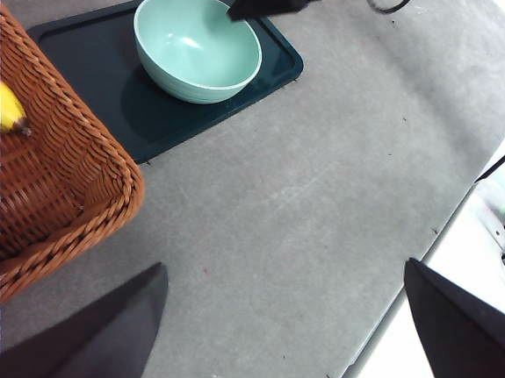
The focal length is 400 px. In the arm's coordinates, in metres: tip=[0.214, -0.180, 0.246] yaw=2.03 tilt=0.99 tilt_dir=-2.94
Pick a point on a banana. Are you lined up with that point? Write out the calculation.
Banana: pixel (14, 120)
Where the gripper would land, going straight down: (183, 371)
Offset right in the image ~ -0.149 m
Offset up in the image ~ 0.150 m
Image right, in the arm's axes = (cos(yaw), sin(yaw)) = (cos(2.03), sin(2.03)) = (-0.443, 0.896)
Image up, in the arm's axes = (-sin(yaw), cos(yaw)) = (-0.896, -0.443)
Move = offset right * image right + offset up * image up = -0.149 * (-0.443, 0.896) + 0.150 * (-0.896, -0.443) = (-0.068, -0.200) m
Target = tip + move = (0.214, -0.180) + (-0.068, -0.200) = (0.146, -0.380) m
Length of the move = sqrt((-0.068)**2 + (-0.200)**2) = 0.211 m
Lined up (within 0.02 m)? 0.211 >= 0.02, so no
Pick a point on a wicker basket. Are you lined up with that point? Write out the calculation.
Wicker basket: pixel (73, 186)
Where the gripper would land, going straight down: (183, 371)
Offset right in the image ~ -0.105 m
Offset up in the image ~ 0.123 m
Image right, in the arm's axes = (cos(yaw), sin(yaw)) = (cos(2.03), sin(2.03)) = (-0.443, 0.896)
Image up, in the arm's axes = (-sin(yaw), cos(yaw)) = (-0.896, -0.443)
Move = offset right * image right + offset up * image up = -0.105 * (-0.443, 0.896) + 0.123 * (-0.896, -0.443) = (-0.064, -0.149) m
Target = tip + move = (0.214, -0.180) + (-0.064, -0.149) = (0.150, -0.329) m
Length of the move = sqrt((-0.064)**2 + (-0.149)**2) = 0.162 m
Lined up (within 0.02 m)? 0.162 >= 0.02, so no
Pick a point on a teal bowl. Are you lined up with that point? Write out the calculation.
Teal bowl: pixel (202, 56)
Where the gripper would land, going straight down: (183, 371)
Offset right in the image ~ -0.025 m, after correcting for the viewing angle (in raw pixels, the point is right of the landing spot)
Offset up in the image ~ 0.306 m
Image right, in the arm's axes = (cos(yaw), sin(yaw)) = (cos(2.03), sin(2.03)) = (-0.443, 0.896)
Image up, in the arm's axes = (-sin(yaw), cos(yaw)) = (-0.896, -0.443)
Move = offset right * image right + offset up * image up = -0.025 * (-0.443, 0.896) + 0.306 * (-0.896, -0.443) = (-0.263, -0.158) m
Target = tip + move = (0.214, -0.180) + (-0.263, -0.158) = (-0.049, -0.338) m
Length of the move = sqrt((-0.263)**2 + (-0.158)**2) = 0.307 m
Lined up (within 0.02 m)? 0.307 >= 0.02, so no
